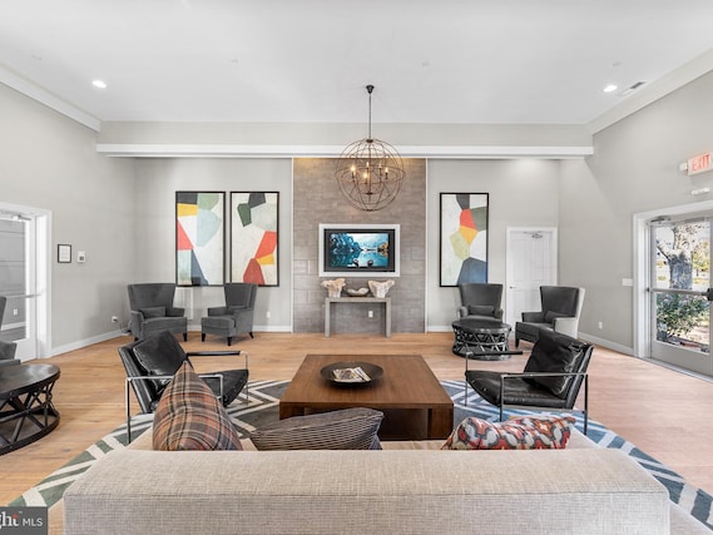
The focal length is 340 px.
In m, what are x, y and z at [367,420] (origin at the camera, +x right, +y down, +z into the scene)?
(0.04, 0.50, 1.11)

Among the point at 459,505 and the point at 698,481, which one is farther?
the point at 698,481

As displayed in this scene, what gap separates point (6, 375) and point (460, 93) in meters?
5.41

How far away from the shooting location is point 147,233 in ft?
21.2

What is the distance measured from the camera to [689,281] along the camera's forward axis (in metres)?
4.12

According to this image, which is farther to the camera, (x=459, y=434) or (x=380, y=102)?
(x=380, y=102)

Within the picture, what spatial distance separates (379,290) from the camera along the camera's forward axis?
6.09 metres

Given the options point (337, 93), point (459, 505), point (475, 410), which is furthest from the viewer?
point (337, 93)

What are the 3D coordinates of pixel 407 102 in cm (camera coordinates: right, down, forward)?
(71, -228, 469)

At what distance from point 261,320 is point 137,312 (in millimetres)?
1968

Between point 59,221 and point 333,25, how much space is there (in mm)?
4593

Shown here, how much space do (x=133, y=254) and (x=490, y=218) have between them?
265 inches

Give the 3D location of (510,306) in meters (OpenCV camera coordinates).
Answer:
(2.94, 0.74, 6.45)

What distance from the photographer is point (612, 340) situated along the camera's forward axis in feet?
16.9

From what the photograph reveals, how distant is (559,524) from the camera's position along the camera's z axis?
75 centimetres

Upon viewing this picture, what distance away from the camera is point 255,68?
398 cm

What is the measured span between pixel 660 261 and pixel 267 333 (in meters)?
6.14

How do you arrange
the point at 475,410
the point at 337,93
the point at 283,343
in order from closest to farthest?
the point at 475,410 < the point at 337,93 < the point at 283,343

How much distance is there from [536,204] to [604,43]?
3265 mm

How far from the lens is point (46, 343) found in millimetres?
4694

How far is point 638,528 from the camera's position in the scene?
0.76 metres

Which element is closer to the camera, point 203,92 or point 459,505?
point 459,505

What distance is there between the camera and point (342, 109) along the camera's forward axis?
4.94 m
